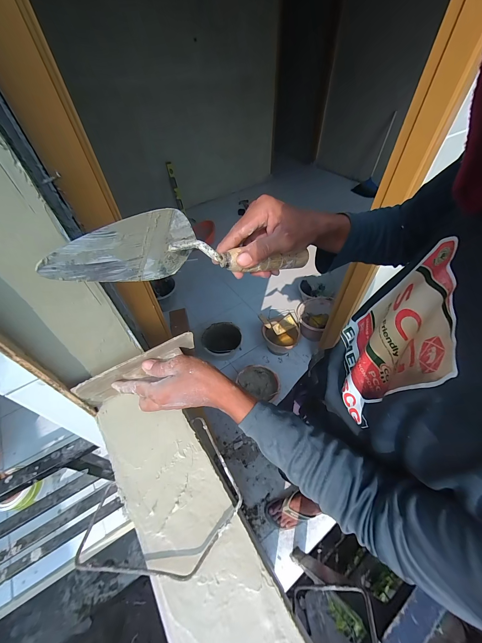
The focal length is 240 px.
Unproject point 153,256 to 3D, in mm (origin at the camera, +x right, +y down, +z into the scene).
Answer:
(-102, -76, 284)

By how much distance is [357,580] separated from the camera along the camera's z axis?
0.532 metres

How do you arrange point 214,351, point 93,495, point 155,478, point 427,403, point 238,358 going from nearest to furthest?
1. point 427,403
2. point 155,478
3. point 93,495
4. point 214,351
5. point 238,358

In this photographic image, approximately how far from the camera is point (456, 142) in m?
0.633

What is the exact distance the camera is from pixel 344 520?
27.2 cm

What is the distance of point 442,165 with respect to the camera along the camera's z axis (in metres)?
0.668

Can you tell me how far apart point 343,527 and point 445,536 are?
109mm

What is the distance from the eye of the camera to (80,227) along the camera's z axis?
28.4 cm

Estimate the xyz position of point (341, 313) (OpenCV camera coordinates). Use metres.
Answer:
(0.493, -0.041, 1.200)

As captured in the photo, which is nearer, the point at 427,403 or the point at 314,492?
the point at 427,403

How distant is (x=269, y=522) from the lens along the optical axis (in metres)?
1.088

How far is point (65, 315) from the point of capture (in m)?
0.280

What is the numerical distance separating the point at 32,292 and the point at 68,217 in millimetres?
92

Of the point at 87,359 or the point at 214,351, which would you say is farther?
the point at 214,351

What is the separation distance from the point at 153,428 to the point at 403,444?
324 mm

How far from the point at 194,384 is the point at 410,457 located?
9.75 inches

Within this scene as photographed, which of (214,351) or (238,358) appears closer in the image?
(214,351)

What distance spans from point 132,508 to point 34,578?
141.3 cm

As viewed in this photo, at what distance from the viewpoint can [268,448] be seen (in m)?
0.304

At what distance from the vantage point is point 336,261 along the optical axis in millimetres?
417

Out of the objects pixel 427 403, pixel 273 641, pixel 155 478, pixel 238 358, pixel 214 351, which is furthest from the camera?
pixel 238 358

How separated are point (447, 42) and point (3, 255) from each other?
0.872 m

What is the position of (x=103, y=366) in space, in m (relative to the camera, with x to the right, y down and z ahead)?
(-0.200, 0.065, 0.355)
